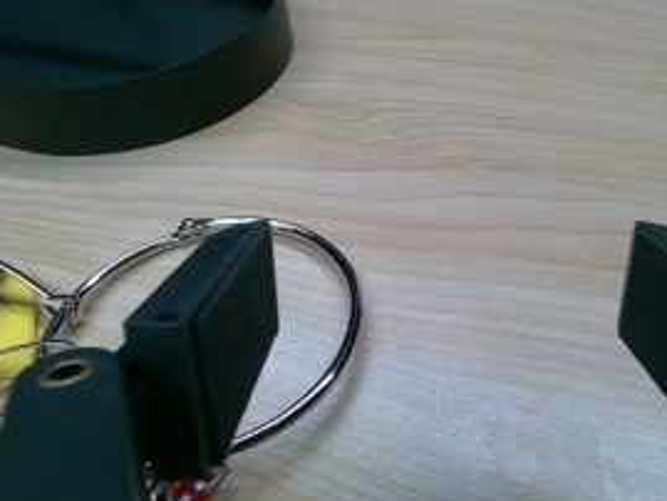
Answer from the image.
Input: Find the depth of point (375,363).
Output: roughly 15.0 cm
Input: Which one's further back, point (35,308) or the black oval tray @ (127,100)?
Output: the black oval tray @ (127,100)
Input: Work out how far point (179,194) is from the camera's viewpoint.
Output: roughly 20.5 cm
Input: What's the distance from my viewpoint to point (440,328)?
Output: roughly 15.5 cm
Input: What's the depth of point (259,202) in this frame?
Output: roughly 19.8 cm
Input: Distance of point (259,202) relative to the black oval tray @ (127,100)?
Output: roughly 6.3 cm
